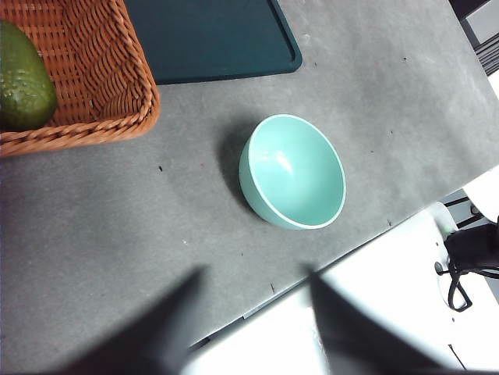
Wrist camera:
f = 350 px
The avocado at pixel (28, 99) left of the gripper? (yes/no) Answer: yes
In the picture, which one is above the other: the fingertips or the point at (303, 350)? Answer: the fingertips
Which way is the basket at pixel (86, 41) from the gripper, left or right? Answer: left
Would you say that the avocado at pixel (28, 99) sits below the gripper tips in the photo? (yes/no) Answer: no
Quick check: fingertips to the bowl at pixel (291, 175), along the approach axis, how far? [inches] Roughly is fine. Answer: around 11 inches
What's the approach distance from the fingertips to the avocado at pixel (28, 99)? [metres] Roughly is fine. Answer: around 0.13 metres
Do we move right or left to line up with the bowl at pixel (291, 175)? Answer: right
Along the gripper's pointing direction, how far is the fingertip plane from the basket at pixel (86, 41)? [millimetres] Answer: around 224 millimetres
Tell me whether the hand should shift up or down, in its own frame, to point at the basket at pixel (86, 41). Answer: up
